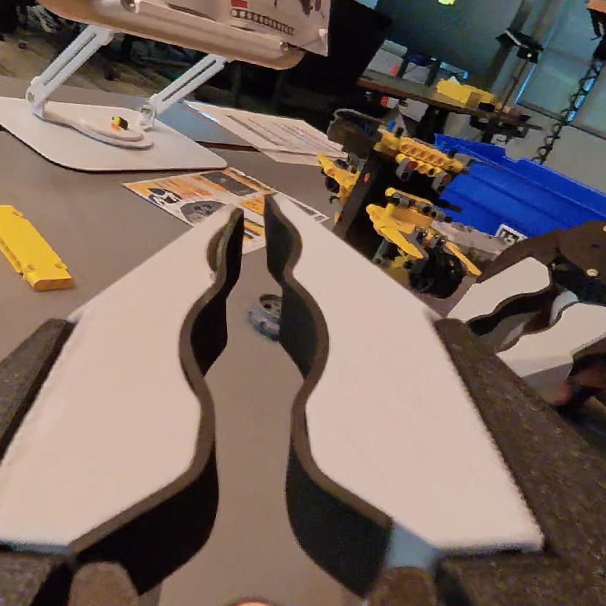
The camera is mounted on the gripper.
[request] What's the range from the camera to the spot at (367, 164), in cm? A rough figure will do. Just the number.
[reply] 44
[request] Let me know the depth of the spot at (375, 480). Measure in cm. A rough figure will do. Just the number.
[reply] 7
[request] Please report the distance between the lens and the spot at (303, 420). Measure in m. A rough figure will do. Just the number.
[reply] 0.08
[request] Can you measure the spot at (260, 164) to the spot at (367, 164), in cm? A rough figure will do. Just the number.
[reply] 28
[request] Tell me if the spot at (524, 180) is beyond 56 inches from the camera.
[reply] No
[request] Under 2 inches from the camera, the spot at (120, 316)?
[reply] No
